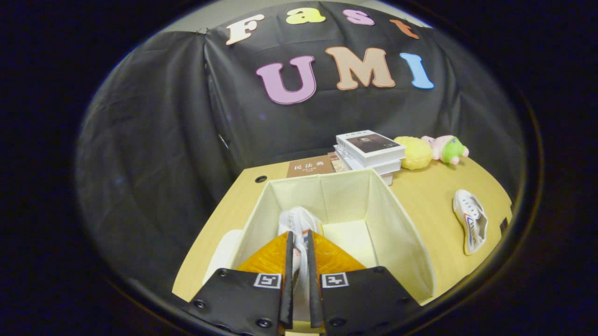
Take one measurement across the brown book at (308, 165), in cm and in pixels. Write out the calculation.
Actual span: about 17.7 cm
Edges: (288, 168), (332, 163)
Span in the image = sqrt((332 - 288)^2 + (168 - 163)^2) = 44 px
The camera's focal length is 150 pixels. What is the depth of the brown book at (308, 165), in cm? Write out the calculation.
Distance from the camera = focal length * actual span / span in the image = 150 * 17.7 / 44 = 60.3 cm
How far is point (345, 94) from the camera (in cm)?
74.1
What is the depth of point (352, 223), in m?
0.32
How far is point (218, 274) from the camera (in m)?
0.06
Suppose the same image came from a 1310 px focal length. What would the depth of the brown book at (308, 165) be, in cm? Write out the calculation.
Distance from the camera = focal length * actual span / span in the image = 1310 * 17.7 / 44 = 527.0 cm
